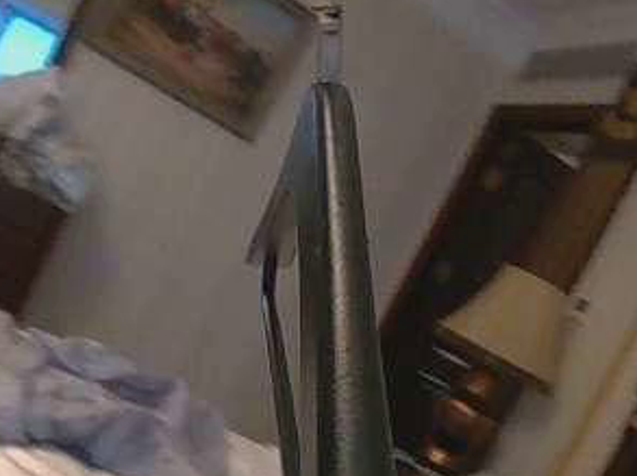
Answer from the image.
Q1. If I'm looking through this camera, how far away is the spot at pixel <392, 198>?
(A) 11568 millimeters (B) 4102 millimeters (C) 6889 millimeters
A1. B

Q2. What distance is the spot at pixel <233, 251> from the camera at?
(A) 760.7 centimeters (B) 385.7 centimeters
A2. B

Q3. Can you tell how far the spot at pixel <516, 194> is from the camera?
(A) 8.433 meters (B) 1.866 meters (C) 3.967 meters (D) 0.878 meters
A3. C

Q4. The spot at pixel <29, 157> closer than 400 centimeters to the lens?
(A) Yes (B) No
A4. A

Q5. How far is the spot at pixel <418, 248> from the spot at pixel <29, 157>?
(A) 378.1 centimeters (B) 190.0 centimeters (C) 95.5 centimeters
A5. B

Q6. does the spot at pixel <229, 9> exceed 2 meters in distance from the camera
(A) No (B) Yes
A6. B

